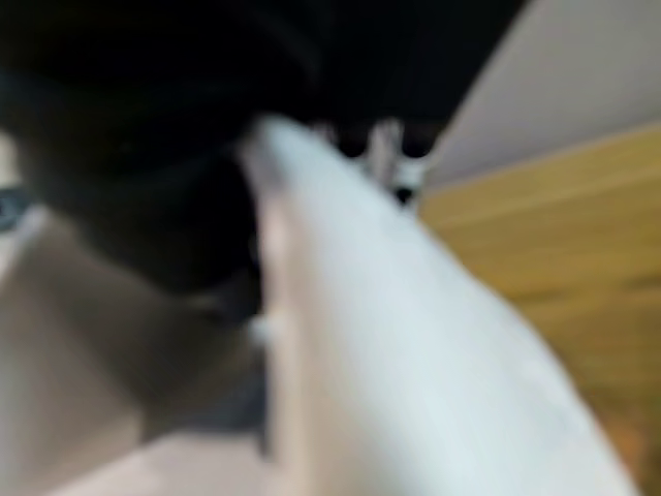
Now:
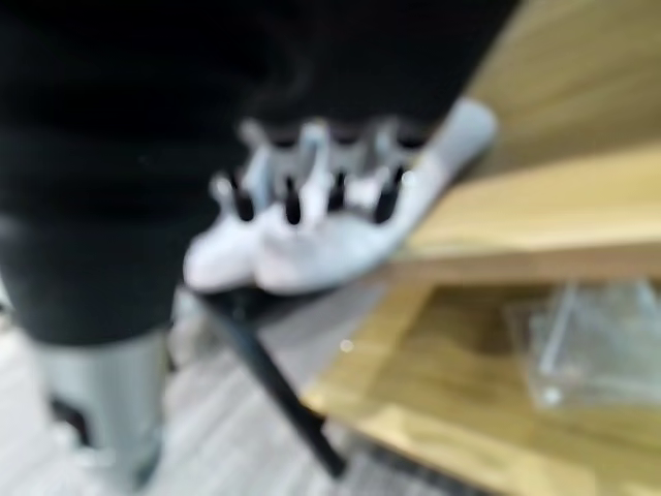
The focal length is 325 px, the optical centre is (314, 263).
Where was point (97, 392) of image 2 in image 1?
moved
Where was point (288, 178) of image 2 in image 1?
moved
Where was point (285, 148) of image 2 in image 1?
moved
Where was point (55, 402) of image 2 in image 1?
moved
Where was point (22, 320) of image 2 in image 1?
moved
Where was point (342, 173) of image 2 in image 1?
moved
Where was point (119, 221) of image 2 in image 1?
on the gripper
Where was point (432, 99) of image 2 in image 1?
on the gripper
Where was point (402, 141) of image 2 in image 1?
on the gripper
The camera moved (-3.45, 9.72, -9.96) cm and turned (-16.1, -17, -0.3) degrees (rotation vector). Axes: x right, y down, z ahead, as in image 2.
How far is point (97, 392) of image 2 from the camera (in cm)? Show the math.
Same point in image 1: it moved, so can't triangulate
Depth ≈ 8.6 cm
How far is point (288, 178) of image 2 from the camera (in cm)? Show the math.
Same point in image 1: it moved, so can't triangulate
Depth ≈ 14.4 cm
